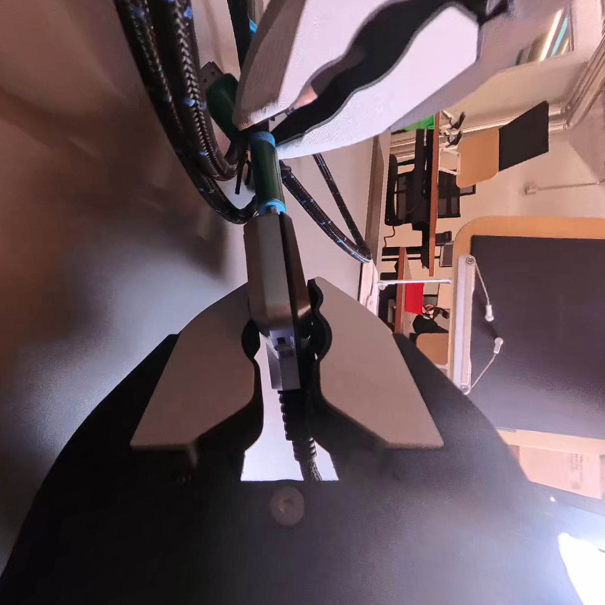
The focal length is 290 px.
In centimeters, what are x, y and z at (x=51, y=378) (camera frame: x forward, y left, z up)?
(8.9, 8.1, -2.4)

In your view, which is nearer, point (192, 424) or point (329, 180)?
point (192, 424)

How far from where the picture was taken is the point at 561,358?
443 millimetres

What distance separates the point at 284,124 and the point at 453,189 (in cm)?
296.5

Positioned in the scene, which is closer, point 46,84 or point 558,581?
point 558,581

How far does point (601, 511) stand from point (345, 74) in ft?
7.270

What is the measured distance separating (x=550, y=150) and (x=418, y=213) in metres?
4.036

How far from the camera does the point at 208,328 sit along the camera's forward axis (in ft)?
0.312

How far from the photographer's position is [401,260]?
1.751 meters

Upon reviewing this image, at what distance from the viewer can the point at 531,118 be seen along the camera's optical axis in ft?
5.578

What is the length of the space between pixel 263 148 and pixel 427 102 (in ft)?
0.246

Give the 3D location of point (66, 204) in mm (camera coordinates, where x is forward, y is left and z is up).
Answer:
(91, 78, 32)

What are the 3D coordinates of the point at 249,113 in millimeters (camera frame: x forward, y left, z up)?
(106, 20, 69)

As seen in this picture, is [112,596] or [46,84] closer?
[112,596]

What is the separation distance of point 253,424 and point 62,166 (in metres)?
0.100

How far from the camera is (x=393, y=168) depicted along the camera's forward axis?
2.553 m

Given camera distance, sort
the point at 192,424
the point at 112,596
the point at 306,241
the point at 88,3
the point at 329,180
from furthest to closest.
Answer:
the point at 306,241 > the point at 329,180 > the point at 88,3 > the point at 192,424 > the point at 112,596

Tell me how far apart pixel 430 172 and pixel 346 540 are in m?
2.220

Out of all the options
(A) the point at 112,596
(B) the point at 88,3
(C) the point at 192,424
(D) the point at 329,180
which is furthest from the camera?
(D) the point at 329,180

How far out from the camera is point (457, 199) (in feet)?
8.876

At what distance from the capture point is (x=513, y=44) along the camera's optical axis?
0.122 meters

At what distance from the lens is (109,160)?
103 mm

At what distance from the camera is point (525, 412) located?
442 mm
